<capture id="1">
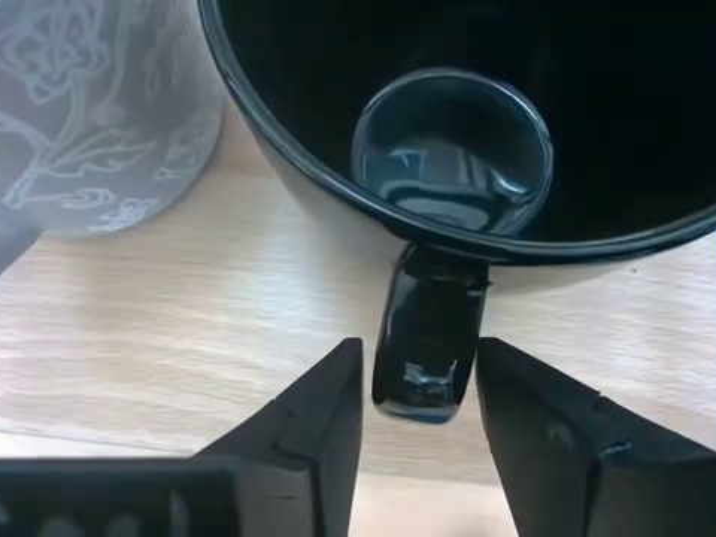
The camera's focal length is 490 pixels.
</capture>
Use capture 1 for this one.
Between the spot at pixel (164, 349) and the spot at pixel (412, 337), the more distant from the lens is the spot at pixel (164, 349).
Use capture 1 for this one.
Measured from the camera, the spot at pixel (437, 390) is 93 mm away.
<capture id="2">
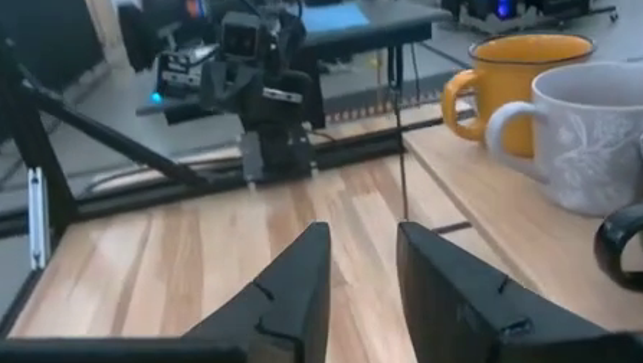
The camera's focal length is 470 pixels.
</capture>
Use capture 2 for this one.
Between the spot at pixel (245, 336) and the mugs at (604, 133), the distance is 324 mm.
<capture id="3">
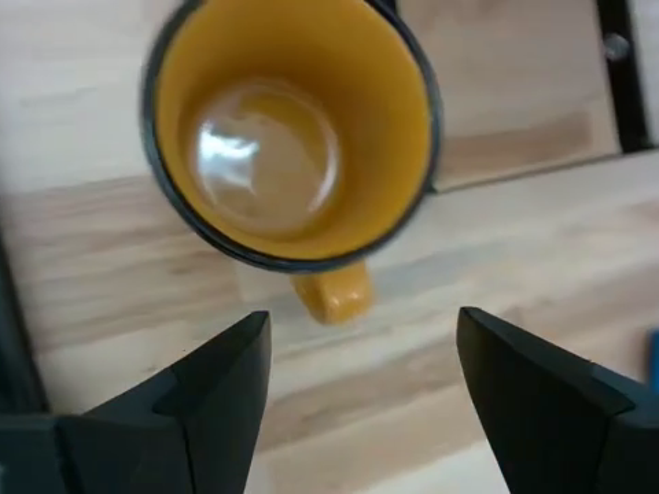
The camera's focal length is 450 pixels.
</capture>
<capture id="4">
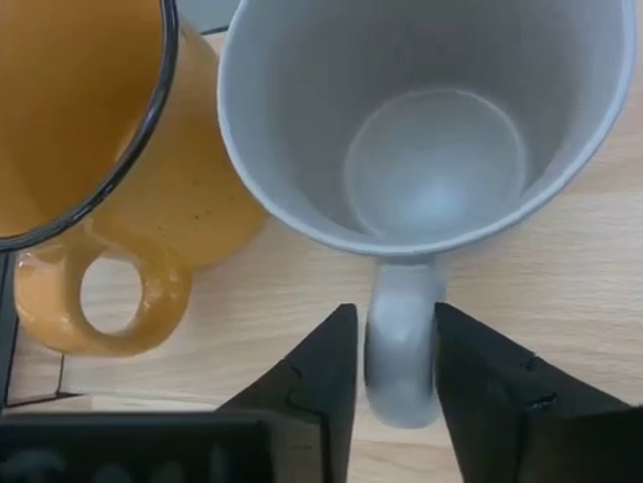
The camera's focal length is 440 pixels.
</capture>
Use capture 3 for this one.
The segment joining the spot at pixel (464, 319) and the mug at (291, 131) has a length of 171 mm.
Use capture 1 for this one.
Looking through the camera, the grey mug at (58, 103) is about 91 mm away.
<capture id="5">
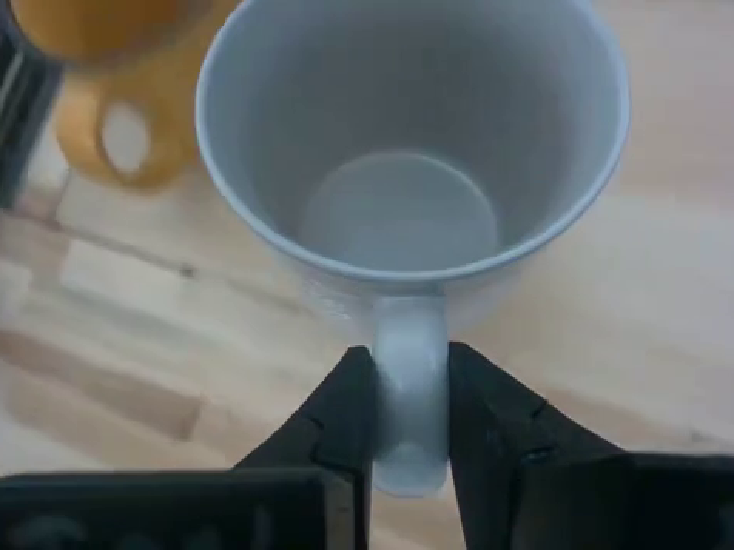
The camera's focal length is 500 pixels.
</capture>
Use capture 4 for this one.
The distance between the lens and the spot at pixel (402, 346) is 92 mm.
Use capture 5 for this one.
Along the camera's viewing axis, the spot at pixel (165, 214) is 444 mm out.
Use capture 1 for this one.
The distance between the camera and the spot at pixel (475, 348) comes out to 92 mm.
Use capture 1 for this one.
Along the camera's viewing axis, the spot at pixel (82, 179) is 115 mm out.
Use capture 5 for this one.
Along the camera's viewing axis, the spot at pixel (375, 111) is 154 mm out.
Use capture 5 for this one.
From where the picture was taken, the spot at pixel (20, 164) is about 489 mm away.
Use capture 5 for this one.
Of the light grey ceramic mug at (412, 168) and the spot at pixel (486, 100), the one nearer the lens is the spot at pixel (486, 100).
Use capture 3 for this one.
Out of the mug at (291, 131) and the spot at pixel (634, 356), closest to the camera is the mug at (291, 131).
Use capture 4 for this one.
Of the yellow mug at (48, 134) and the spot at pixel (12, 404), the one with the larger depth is the spot at pixel (12, 404).
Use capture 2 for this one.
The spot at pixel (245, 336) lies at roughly 59 mm from the camera.
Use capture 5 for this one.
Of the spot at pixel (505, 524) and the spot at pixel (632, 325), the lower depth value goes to the spot at pixel (505, 524).
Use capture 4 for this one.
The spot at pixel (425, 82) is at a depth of 140 mm.
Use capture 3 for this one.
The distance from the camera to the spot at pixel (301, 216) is 247 mm.
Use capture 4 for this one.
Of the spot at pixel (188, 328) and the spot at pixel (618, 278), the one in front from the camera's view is the spot at pixel (618, 278).
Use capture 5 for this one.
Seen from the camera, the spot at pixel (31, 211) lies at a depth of 475 mm.
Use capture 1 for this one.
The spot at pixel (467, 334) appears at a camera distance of 91 mm.
